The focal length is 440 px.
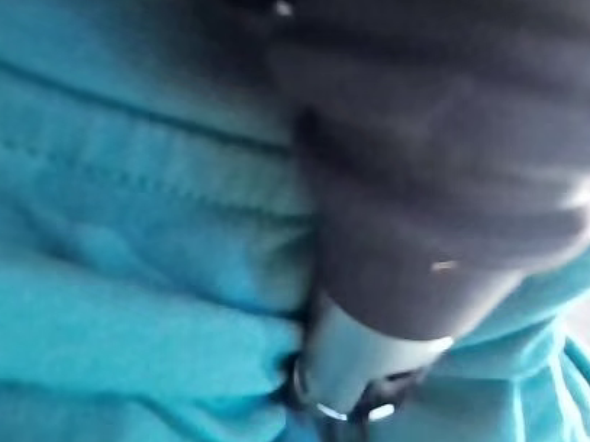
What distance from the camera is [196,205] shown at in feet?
0.246

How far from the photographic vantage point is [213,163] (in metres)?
0.071

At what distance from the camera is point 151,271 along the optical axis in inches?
2.96

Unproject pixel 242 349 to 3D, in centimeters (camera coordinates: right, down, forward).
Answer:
(-1.0, 2.4, 7.7)

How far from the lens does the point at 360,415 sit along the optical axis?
3.62 inches

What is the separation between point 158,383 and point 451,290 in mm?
53

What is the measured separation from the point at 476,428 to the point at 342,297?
0.048 m

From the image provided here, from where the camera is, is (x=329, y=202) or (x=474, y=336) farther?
(x=474, y=336)

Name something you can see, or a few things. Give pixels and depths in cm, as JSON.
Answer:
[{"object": "teal cloth", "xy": [41, 277], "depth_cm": 6.8}]

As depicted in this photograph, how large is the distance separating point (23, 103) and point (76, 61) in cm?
1.1

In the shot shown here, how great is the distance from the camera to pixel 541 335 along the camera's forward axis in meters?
0.099

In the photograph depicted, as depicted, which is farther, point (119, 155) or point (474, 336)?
point (474, 336)

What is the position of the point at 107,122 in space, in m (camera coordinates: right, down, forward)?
(-0.029, -0.015, 0.067)

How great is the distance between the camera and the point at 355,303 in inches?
3.02

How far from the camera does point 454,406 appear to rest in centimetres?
9.8

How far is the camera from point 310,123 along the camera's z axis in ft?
0.220

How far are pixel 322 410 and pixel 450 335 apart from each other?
0.033 metres
